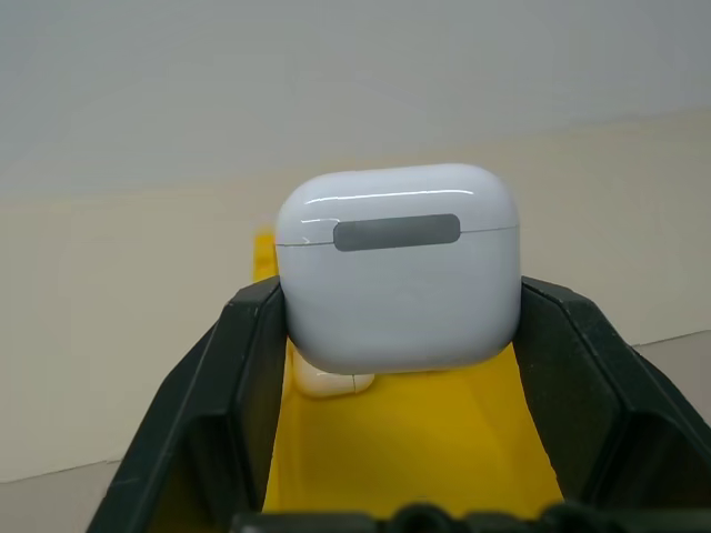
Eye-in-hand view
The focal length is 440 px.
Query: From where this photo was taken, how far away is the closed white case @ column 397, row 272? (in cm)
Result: 8.3 centimeters
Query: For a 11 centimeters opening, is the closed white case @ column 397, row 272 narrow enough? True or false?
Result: True
